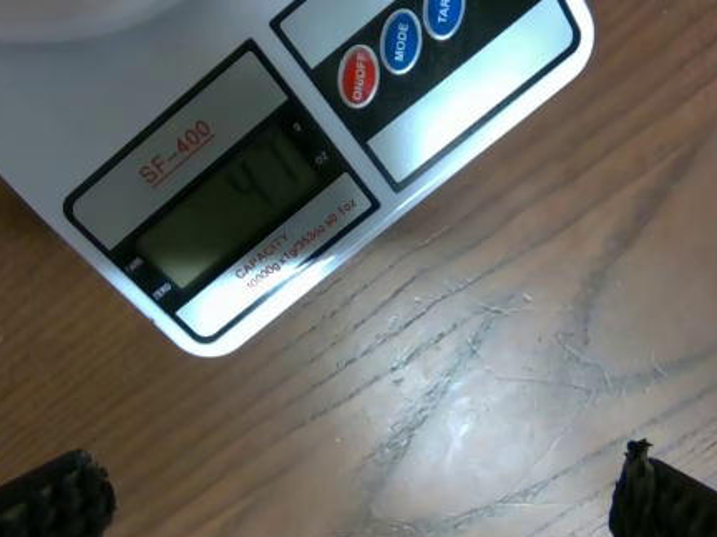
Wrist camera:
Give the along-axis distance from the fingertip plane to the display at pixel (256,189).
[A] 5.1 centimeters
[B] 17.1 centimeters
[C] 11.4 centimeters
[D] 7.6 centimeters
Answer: D
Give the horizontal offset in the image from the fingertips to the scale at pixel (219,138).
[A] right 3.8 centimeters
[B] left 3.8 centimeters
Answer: B
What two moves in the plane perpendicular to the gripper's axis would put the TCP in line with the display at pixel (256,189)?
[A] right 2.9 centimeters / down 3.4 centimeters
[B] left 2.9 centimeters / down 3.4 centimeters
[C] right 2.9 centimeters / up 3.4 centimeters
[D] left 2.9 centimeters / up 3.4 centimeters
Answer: D
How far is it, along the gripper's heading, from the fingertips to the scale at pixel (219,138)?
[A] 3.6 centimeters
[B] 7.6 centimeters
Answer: B
